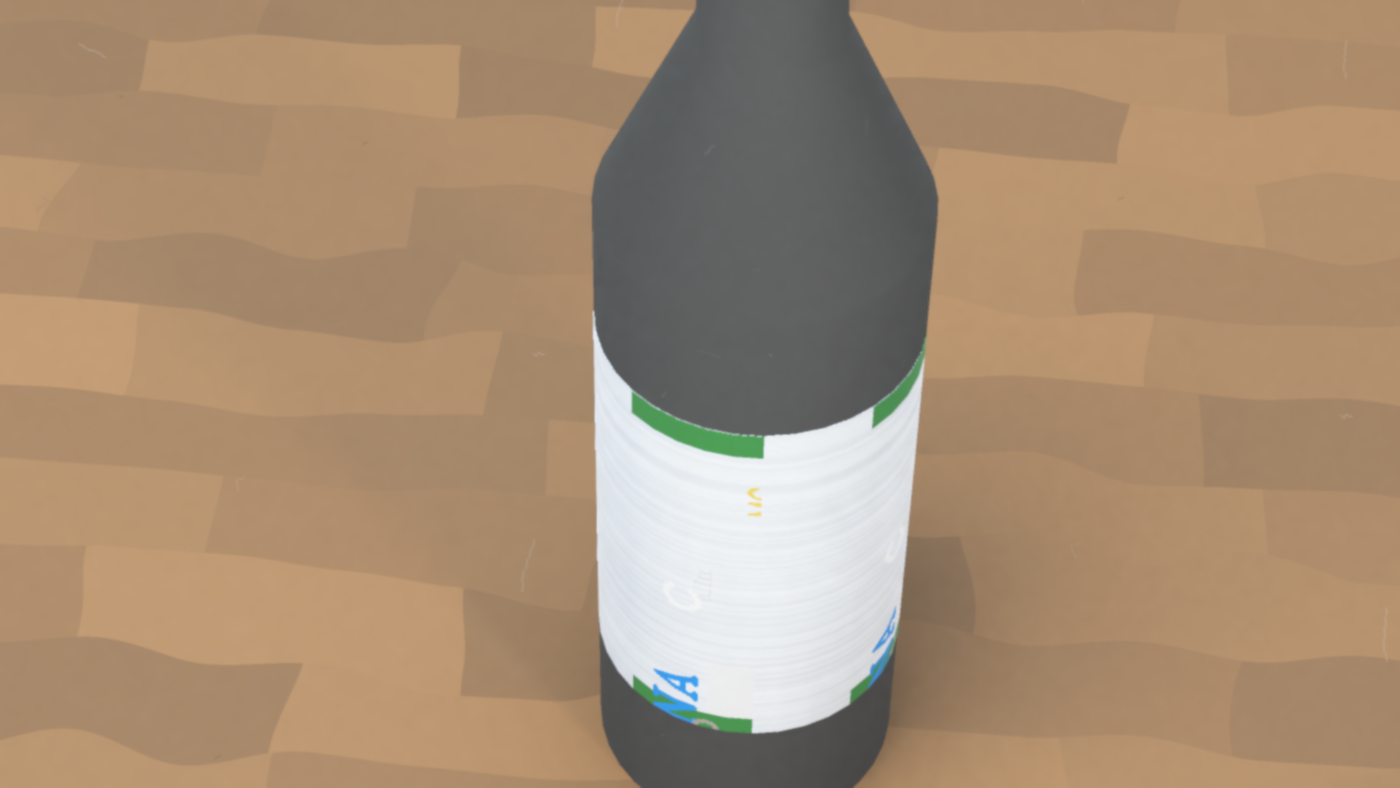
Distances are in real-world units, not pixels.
The point at (849,650) lies at a distance from the point at (857,754) of about 0.049 meters.
The distance from the camera to the point at (871,669) comes out to 0.770 meters.
Straight-line distance, the point at (871,669) to the point at (1157,252): 0.220 meters.
The point at (1157,252) is more remote from the camera than the point at (824,187) by 0.288 meters.
